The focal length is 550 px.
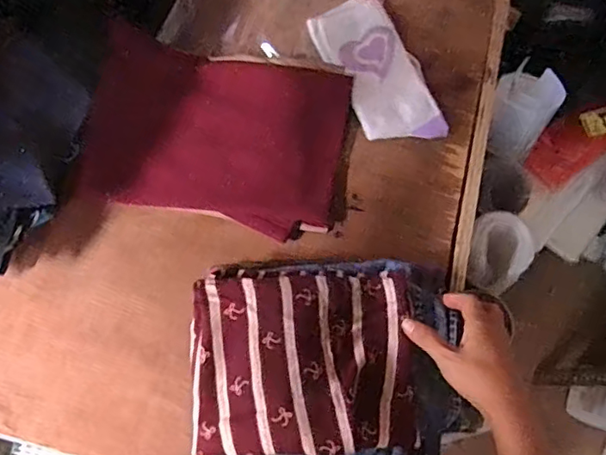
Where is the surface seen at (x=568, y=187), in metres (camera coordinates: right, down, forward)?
(0.505, -0.075, 1.039)

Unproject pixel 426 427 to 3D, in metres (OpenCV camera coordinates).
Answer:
(0.119, 0.193, 0.530)

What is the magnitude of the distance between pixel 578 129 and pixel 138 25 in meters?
0.81

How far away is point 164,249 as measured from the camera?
0.62 meters

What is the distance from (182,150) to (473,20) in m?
0.40

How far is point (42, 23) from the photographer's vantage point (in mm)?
598

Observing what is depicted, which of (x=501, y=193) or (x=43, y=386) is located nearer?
(x=43, y=386)

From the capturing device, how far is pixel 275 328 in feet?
1.70

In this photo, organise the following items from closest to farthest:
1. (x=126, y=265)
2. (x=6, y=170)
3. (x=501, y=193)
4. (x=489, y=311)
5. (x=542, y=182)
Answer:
(x=489, y=311), (x=6, y=170), (x=126, y=265), (x=501, y=193), (x=542, y=182)

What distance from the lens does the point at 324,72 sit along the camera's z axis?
653mm

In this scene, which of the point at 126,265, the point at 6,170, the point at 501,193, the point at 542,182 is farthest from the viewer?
the point at 542,182

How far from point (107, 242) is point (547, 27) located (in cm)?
91.5

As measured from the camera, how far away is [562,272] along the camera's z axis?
127.9 cm

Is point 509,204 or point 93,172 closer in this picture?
point 93,172

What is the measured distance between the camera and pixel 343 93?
0.64 meters

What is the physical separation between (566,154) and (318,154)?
0.63 m

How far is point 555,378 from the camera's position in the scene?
4.195ft

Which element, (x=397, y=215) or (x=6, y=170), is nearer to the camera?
(x=6, y=170)

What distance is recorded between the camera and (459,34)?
683 mm

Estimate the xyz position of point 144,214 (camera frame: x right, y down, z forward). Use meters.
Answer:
(-0.177, -0.014, 0.625)

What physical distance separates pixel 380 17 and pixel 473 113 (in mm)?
159

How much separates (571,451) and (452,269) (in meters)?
0.92

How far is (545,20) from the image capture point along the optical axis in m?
1.05
